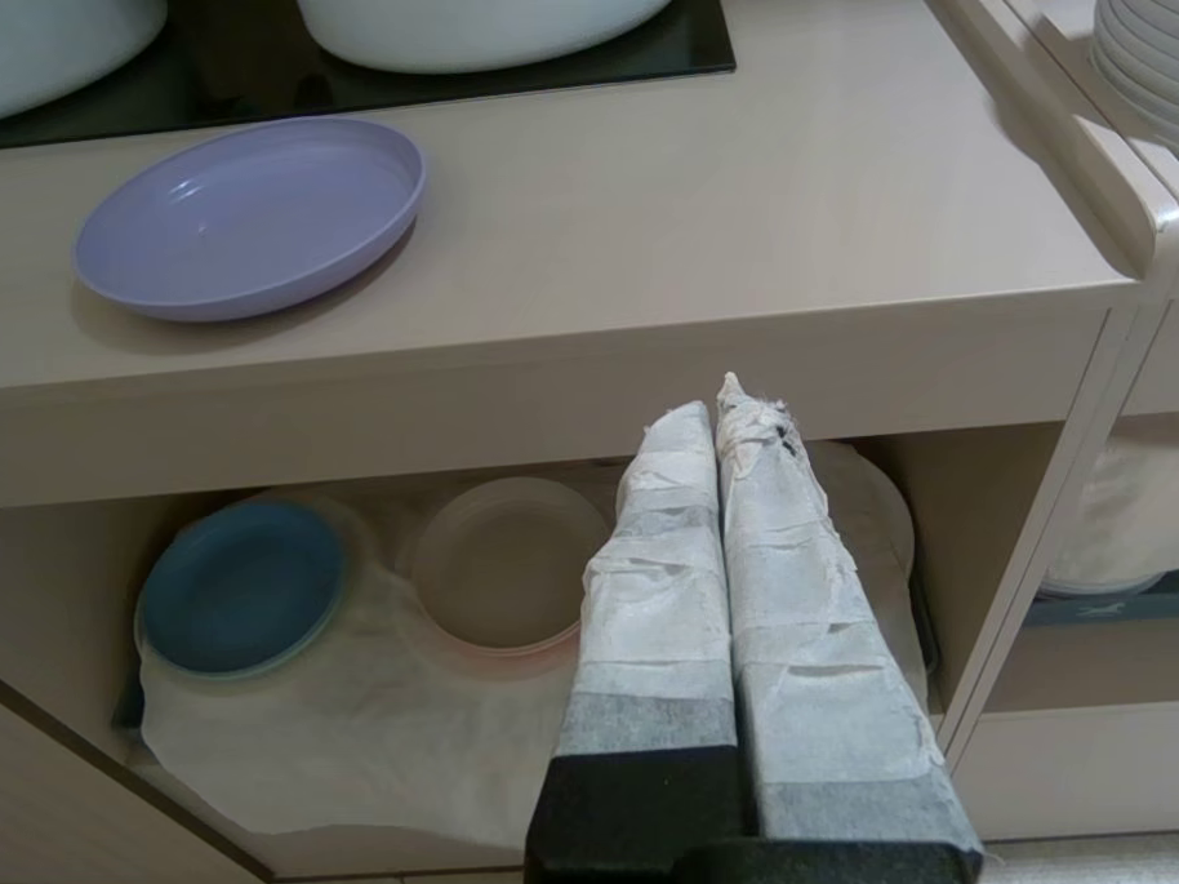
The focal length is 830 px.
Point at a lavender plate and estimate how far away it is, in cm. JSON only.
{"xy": [261, 217], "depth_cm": 48.6}
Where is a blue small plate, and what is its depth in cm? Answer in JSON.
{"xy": [244, 585], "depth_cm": 83.1}
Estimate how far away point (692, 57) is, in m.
0.581
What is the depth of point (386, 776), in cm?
75.1
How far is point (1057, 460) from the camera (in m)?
0.492
